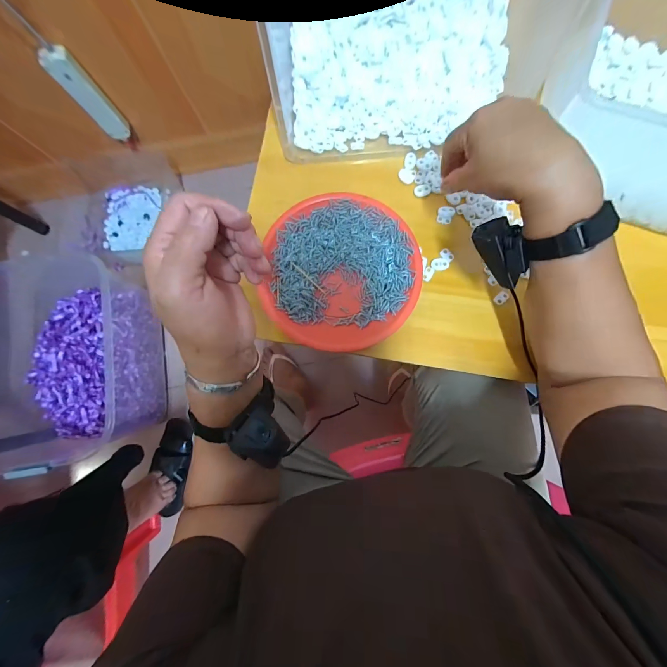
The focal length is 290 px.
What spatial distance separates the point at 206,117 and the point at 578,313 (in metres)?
0.946

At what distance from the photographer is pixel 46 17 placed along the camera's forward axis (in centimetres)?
52.6

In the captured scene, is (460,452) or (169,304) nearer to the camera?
(169,304)

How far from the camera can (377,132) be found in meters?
0.388

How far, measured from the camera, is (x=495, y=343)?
0.353 meters

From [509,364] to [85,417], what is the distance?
3.182 ft

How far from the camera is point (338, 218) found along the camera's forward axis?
1.195ft

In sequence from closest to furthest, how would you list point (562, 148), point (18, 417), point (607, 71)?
point (562, 148), point (607, 71), point (18, 417)

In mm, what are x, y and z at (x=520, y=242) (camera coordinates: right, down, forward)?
(169, -82, 259)

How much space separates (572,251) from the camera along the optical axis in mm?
237

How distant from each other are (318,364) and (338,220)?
0.591 meters

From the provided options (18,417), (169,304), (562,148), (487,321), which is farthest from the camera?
(18,417)

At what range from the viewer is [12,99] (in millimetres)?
646

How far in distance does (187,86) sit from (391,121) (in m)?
0.616

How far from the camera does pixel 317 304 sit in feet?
1.187

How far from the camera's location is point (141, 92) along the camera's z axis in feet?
2.348

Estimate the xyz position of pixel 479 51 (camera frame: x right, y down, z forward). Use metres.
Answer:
(0.180, -0.347, 0.353)

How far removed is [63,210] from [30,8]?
1.735ft

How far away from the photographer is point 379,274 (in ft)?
1.173

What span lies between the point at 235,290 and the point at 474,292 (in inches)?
11.18

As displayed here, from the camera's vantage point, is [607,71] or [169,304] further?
[607,71]

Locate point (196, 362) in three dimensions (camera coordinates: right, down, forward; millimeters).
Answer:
(-95, 20, 200)

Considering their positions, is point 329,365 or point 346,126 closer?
point 346,126
